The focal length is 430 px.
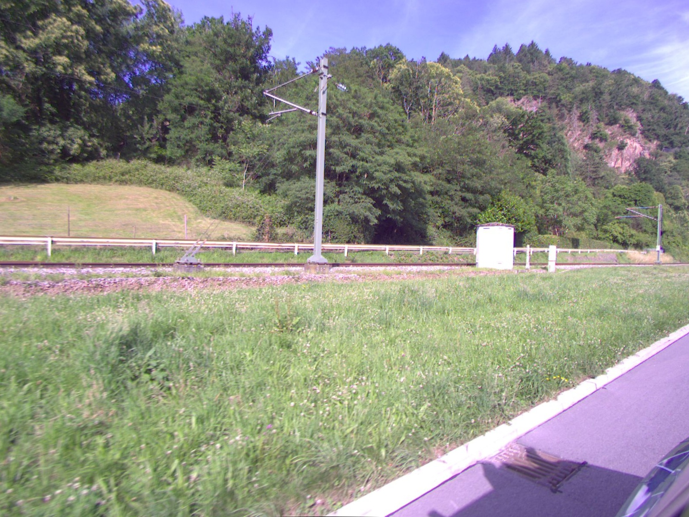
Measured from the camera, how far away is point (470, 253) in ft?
125

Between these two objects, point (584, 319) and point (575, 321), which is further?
point (584, 319)

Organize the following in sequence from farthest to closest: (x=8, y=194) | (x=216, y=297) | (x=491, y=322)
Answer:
(x=8, y=194) → (x=216, y=297) → (x=491, y=322)

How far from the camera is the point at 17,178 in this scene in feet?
114

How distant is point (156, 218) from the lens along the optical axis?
30508 millimetres

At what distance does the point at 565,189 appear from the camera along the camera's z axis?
201 ft

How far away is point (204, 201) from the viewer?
3433 cm

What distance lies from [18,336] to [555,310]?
30.4 feet

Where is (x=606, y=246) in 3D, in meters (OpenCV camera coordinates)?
(45.46, -2.04, 76.18)

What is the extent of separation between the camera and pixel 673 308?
31.8 ft

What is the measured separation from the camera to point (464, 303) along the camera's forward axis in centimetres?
927

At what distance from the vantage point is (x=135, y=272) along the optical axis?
1147 cm

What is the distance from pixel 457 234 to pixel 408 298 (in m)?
41.1

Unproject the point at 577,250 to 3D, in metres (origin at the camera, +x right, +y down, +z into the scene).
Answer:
(29.99, -0.97, 56.49)

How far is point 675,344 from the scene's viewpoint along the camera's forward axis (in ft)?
24.7

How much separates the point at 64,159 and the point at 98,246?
111ft

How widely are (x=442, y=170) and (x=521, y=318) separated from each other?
37197mm

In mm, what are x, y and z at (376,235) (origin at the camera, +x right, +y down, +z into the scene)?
(2963, -2153, 40619)

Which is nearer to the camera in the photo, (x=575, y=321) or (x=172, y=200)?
(x=575, y=321)

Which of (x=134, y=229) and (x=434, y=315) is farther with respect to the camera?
(x=134, y=229)

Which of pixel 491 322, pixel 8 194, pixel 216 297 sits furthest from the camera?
pixel 8 194

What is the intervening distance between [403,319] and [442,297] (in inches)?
105

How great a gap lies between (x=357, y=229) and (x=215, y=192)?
12.8m
